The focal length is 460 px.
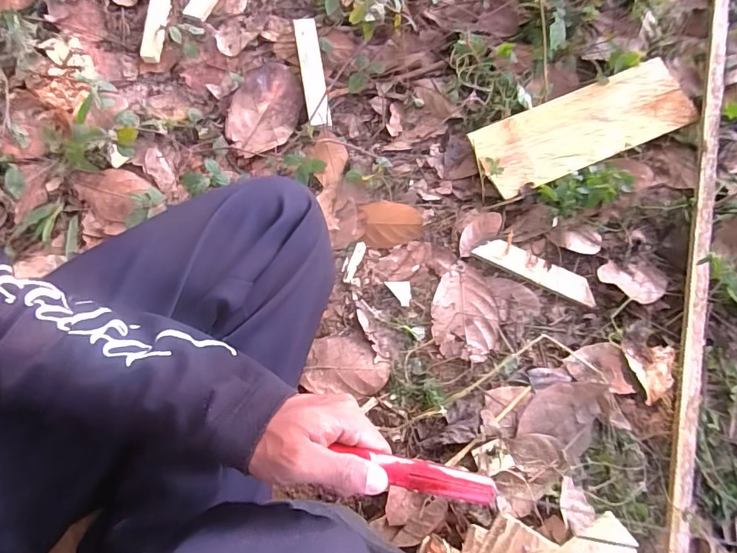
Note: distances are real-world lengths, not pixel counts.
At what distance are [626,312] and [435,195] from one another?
284 millimetres

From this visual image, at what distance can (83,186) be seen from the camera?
2.027 ft

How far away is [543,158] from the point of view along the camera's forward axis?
634 millimetres

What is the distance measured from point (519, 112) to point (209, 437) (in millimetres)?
579

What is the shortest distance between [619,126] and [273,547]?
66.3 cm

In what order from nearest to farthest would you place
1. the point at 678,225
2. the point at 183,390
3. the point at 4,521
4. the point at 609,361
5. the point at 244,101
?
the point at 183,390 → the point at 4,521 → the point at 609,361 → the point at 678,225 → the point at 244,101

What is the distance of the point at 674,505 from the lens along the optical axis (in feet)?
1.53

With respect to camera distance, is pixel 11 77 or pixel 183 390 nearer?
pixel 183 390

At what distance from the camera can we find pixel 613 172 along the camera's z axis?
591 millimetres

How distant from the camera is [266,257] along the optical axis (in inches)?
16.85

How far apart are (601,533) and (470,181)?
1.431 ft

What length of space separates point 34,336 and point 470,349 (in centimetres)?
43.2

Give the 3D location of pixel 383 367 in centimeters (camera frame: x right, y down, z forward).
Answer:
(1.8, 11.0, 55.7)

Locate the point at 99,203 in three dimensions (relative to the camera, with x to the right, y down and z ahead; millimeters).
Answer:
(-357, -97, 613)

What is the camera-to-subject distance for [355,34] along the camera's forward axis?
2.378 feet

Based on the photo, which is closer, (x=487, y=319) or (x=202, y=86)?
(x=487, y=319)

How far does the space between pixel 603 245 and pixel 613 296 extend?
6.9cm

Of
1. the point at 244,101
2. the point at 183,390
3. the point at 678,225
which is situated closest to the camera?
the point at 183,390

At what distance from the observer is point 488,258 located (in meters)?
0.60

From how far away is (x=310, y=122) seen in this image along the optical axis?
0.65 m

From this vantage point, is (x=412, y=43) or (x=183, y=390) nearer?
(x=183, y=390)

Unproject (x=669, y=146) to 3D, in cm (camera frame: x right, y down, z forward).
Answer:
(42.1, -18.2, 64.3)

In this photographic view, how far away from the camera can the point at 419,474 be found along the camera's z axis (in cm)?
31.3
